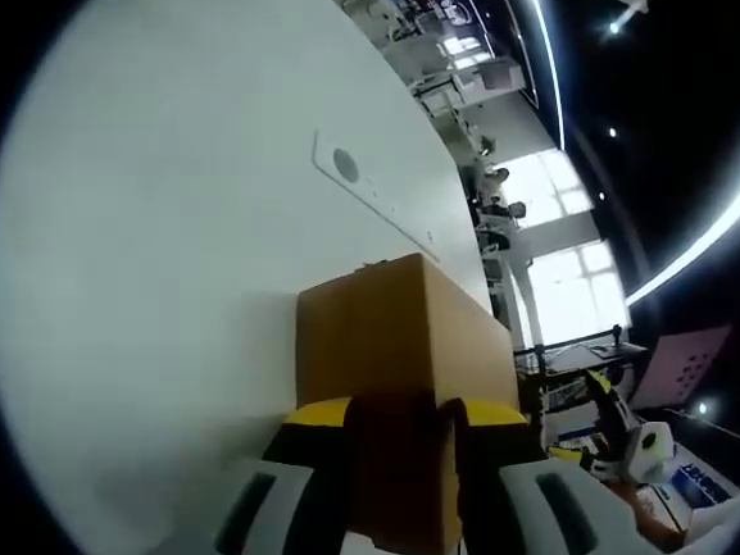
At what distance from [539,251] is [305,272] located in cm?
517.8

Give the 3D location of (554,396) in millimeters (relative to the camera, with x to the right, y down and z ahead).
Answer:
(578, 384, 653)

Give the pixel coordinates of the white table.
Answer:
(167, 227)

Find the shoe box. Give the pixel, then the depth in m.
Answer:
(399,344), 0.118 m

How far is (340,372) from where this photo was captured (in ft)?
0.42

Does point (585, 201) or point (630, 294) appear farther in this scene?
point (585, 201)

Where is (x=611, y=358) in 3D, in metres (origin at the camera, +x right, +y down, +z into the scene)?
(1.366, 0.466, 1.037)

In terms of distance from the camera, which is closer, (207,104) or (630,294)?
(207,104)

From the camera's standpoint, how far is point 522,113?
4.73 m

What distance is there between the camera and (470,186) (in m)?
2.97

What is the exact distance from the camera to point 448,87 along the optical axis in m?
2.76

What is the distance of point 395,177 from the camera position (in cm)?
37.7

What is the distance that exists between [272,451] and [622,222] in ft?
17.40

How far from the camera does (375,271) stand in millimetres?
140

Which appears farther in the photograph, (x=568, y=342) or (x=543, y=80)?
(x=543, y=80)

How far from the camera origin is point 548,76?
3.21 metres

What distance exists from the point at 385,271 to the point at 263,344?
0.264 feet

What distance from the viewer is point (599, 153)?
312.9 centimetres

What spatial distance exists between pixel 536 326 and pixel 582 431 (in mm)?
2127
